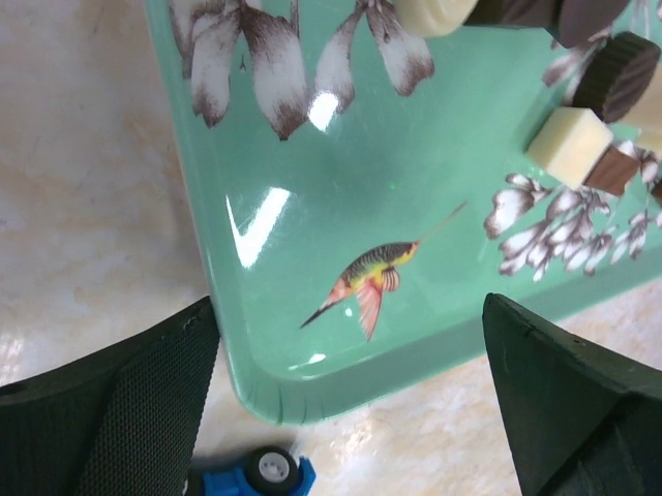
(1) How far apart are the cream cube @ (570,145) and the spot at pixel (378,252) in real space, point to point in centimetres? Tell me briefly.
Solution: Approximately 8.6 centimeters.
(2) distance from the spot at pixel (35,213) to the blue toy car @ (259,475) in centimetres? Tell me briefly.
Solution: 14.8 centimeters
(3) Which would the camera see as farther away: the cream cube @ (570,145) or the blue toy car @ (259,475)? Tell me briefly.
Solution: The blue toy car sits farther back.
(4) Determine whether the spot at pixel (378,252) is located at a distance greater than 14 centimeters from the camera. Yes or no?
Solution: Yes.
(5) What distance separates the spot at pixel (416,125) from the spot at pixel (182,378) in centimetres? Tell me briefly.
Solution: I get 10.9 centimeters.
